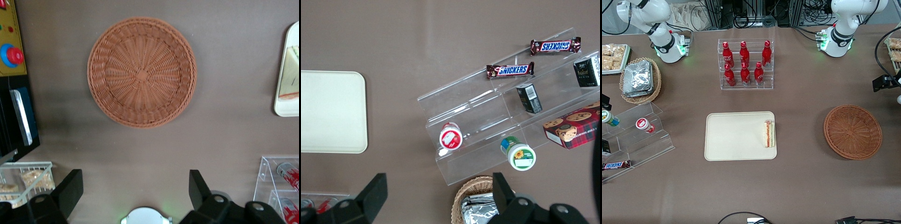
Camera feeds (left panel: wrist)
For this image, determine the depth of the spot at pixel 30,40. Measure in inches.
Roughly 20.2 inches.
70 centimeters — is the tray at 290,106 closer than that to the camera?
Yes.
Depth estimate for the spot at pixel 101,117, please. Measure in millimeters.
Roughly 580 millimeters.
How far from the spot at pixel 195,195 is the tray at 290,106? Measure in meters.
Roughly 0.578 meters.
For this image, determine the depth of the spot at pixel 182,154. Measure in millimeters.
Roughly 613 millimeters.
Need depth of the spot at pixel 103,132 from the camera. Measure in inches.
Roughly 23.5 inches.
